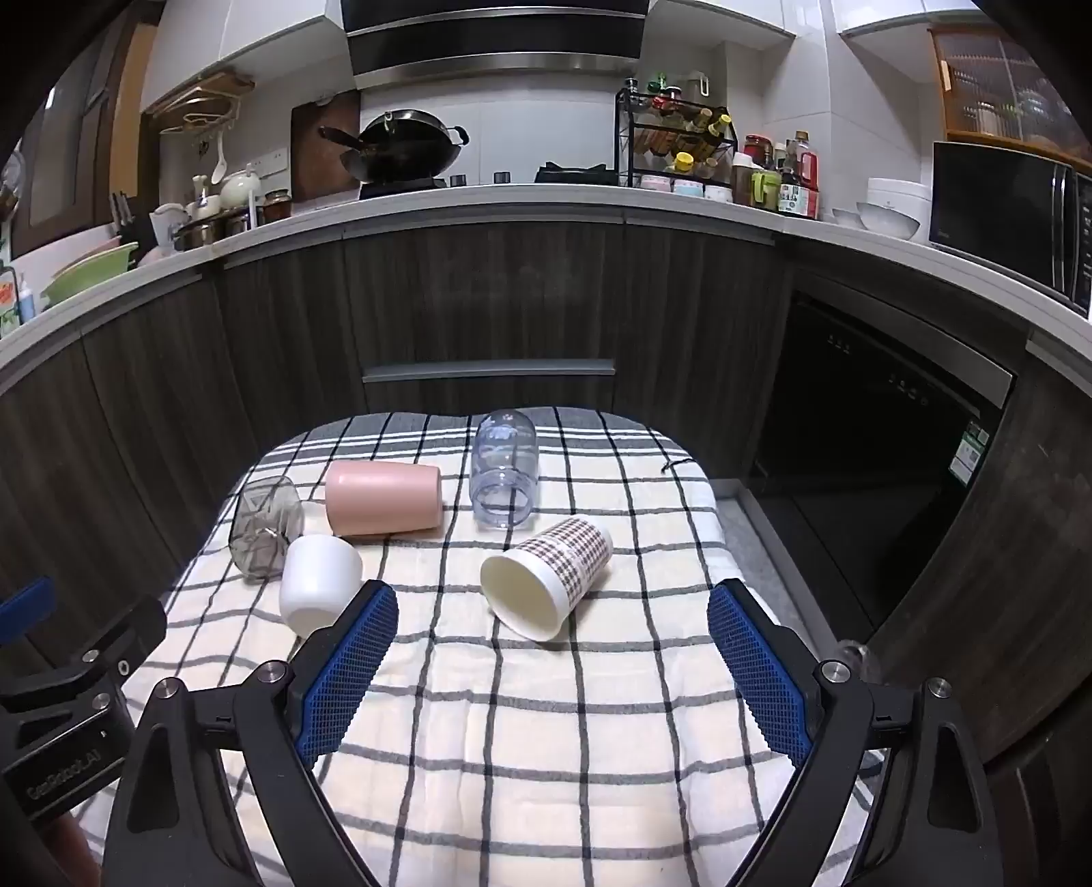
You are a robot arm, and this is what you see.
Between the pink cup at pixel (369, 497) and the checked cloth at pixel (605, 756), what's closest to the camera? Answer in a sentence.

The checked cloth is nearer.

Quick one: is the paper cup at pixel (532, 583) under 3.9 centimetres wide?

Nope.

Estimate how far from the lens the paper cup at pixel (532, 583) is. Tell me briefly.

27.0 centimetres from the camera.

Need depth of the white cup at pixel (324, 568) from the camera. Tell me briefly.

Around 27.0 centimetres.

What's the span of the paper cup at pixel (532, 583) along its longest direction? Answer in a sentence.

It's about 10.2 centimetres long.

